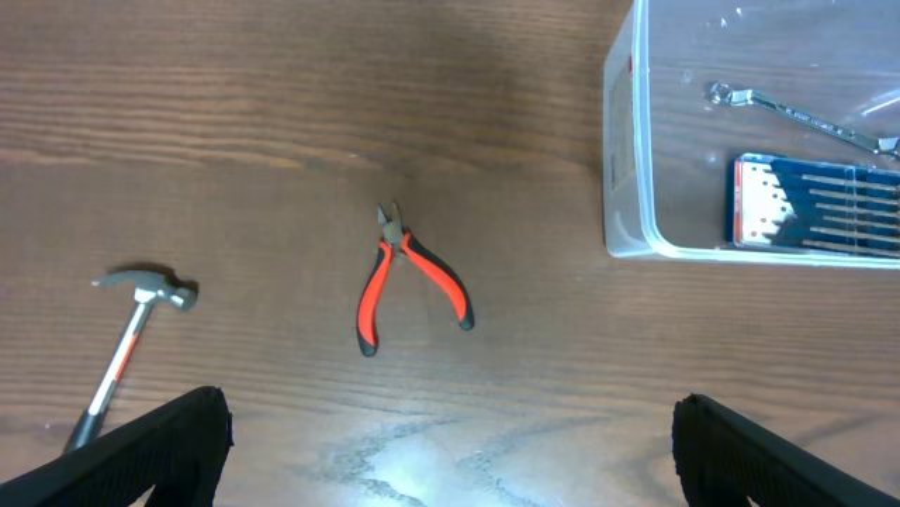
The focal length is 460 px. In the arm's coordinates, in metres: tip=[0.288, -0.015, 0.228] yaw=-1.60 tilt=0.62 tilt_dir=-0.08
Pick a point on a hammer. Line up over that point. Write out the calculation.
Hammer: at (158, 288)
Going straight down, the gripper lands at: (440, 353)
Error right in the picture ≈ -0.199 m
Error up in the picture ≈ 0.043 m
Picture right, in the arm's axes = (cos(yaw), sin(yaw)) = (cos(-1.60), sin(-1.60)) = (-0.029, -1.000)
Picture up, in the arm's axes = (-sin(yaw), cos(yaw)) = (1.000, -0.029)
Move = error right × picture right + error up × picture up = -0.199 × (-0.029, -1.000) + 0.043 × (1.000, -0.029) = (0.049, 0.198) m
Target = tip + move = (0.288, -0.015) + (0.049, 0.198) = (0.337, 0.183) m
Length of the move = √(0.049² + 0.198²) = 0.204 m
Lined up to begin with (within 0.02 m)? 0.204 ≥ 0.02, so no
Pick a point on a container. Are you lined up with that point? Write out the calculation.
Container: at (807, 51)
Going straight down, the gripper lands at: (440, 353)
Error right in the picture ≈ 0.297 m
Error up in the picture ≈ 0.242 m
Picture right, in the arm's axes = (cos(yaw), sin(yaw)) = (cos(-1.60), sin(-1.60)) = (-0.029, -1.000)
Picture up, in the arm's axes = (-sin(yaw), cos(yaw)) = (1.000, -0.029)
Move = error right × picture right + error up × picture up = 0.297 × (-0.029, -1.000) + 0.242 × (1.000, -0.029) = (0.233, -0.304) m
Target = tip + move = (0.288, -0.015) + (0.233, -0.304) = (0.521, -0.319) m
Length of the move = √(0.233² + (-0.304)²) = 0.383 m
Lined up (within 0.02 m)? 0.383 ≥ 0.02, so no
